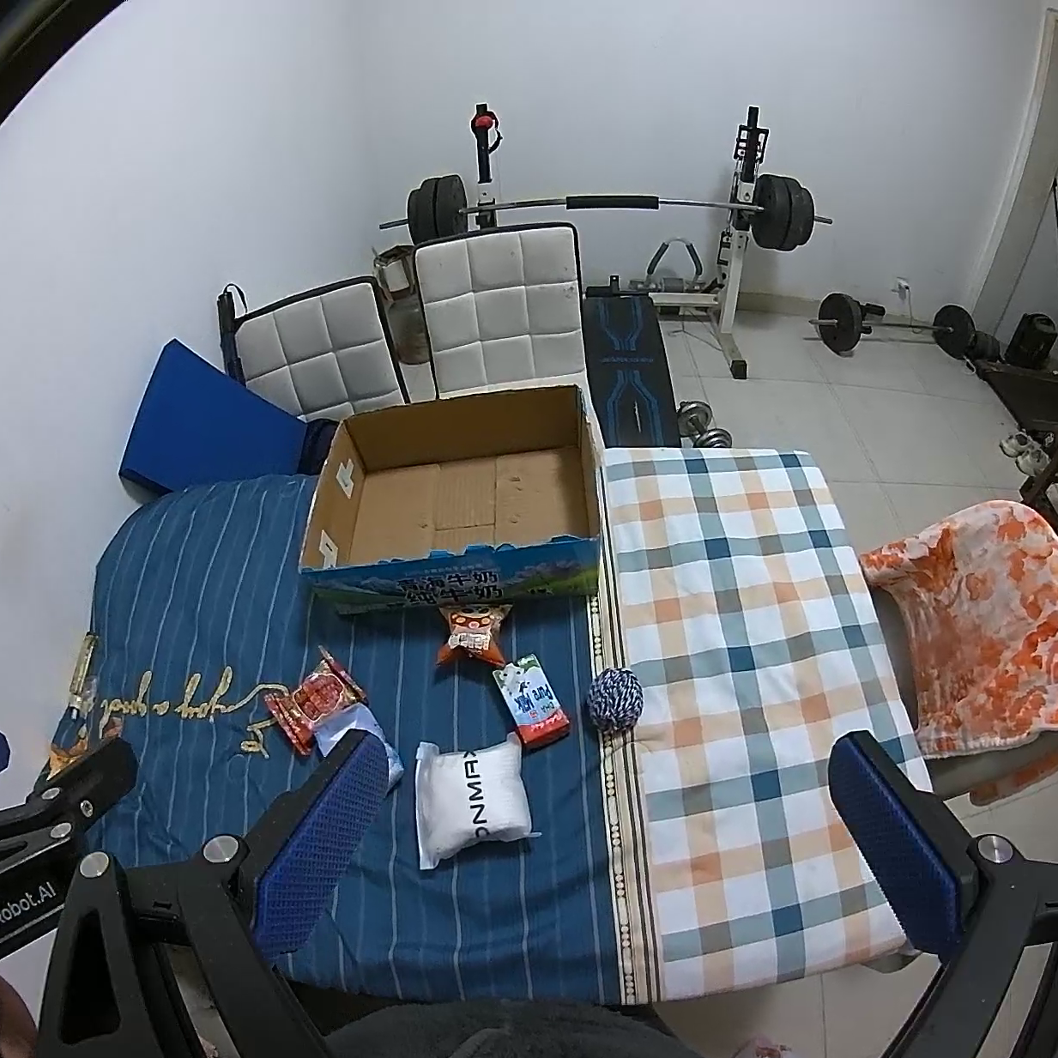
Who's closer to the camera, the orange blanket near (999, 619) or the barbell rack?
Pretty sure it's the orange blanket.
Length of the straight line joining the empty open cardboard box near (458, 490) and the checked cloth near (741, 619)? (in cm)
Estimated: 40.4 cm.
How broad is the blue-white yarn ball? (in cm)
I'd say 5.5 cm.
Looking at this photo, is the orange snack bag or the white soft pack near (471, 803) farther from where the picture was taken?
The orange snack bag is the farther one.
